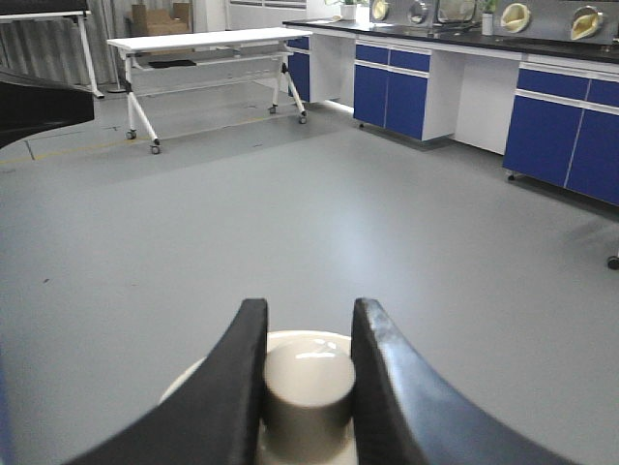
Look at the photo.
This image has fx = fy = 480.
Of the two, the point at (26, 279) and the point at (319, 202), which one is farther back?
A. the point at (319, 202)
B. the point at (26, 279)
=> A
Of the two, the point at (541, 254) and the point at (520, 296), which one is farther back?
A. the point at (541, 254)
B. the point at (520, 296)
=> A
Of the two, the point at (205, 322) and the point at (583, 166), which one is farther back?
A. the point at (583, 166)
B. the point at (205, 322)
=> A
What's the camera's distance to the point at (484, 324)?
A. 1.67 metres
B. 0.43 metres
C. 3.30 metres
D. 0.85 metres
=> A
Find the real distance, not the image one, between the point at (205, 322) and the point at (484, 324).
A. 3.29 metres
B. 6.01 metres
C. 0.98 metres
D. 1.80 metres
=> C
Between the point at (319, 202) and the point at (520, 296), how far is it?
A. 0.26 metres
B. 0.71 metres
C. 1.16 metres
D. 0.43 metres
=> C
